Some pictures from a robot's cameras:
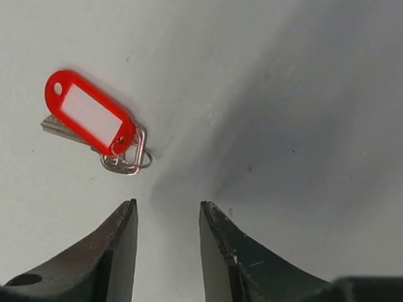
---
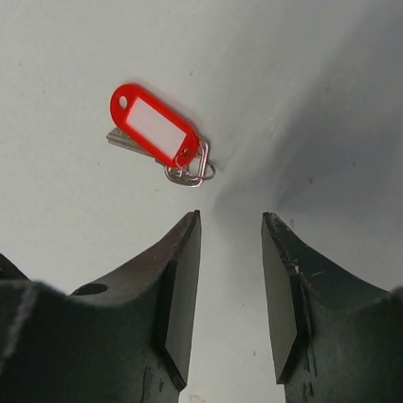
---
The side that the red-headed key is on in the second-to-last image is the left.
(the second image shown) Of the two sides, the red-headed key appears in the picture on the left.
